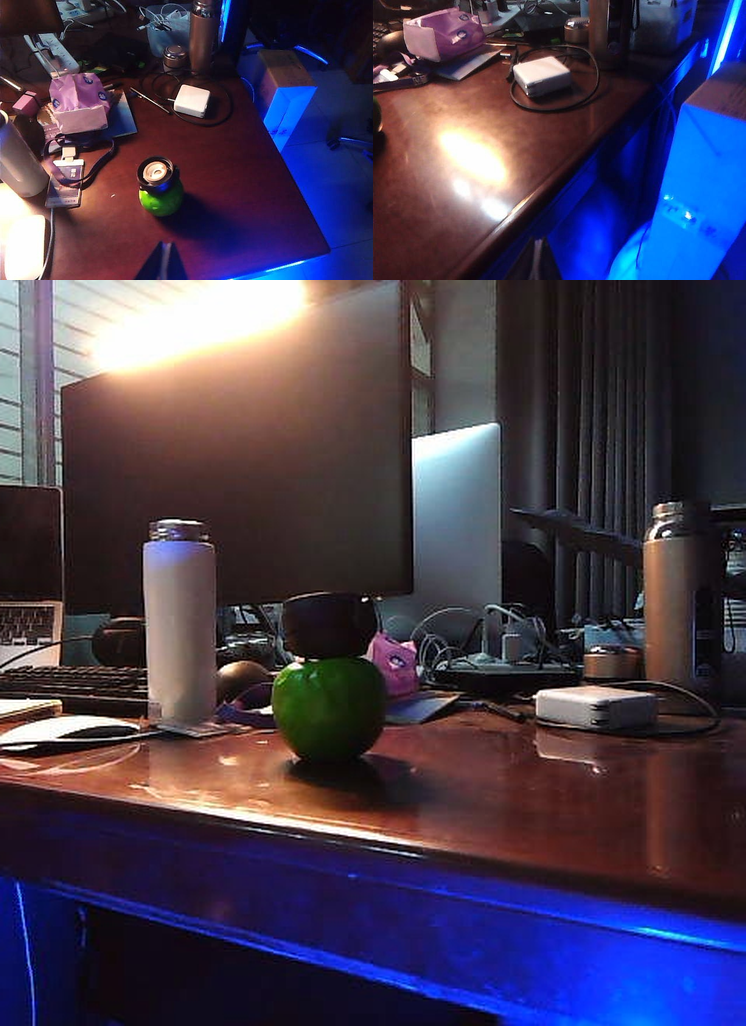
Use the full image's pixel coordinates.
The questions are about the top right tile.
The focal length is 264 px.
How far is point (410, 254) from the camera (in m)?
0.224
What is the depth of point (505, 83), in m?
0.476
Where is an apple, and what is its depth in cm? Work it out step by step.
Location: (376, 116)
Endpoints: (377, 101), (377, 132)
Size in the image = 132 - 101 = 31 px
Actual size ~ 4.2 cm
Depth = focal length * actual size / size in the image = 264 * 4.2 / 31 = 35.8 cm
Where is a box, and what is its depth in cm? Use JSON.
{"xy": [717, 175], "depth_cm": 33.7}
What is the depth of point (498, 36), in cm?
69.4
